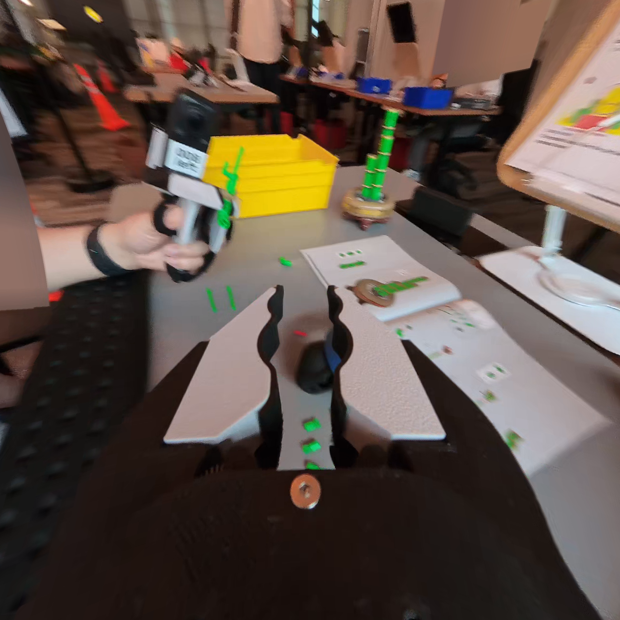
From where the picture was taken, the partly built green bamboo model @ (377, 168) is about 18.0 inches away.
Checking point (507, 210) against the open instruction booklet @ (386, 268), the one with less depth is the open instruction booklet @ (386, 268).
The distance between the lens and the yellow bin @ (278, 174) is 19.2 inches.
